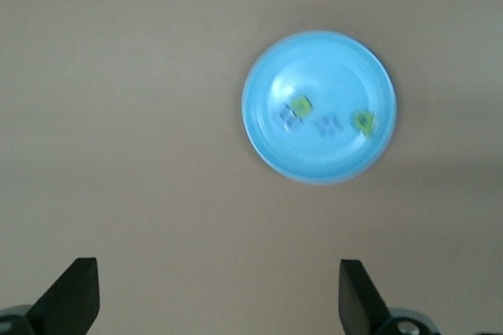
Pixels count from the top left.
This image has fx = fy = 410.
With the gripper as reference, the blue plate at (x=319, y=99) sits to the right.
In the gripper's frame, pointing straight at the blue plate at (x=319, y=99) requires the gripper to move up.
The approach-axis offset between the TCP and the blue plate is 15.9 inches.
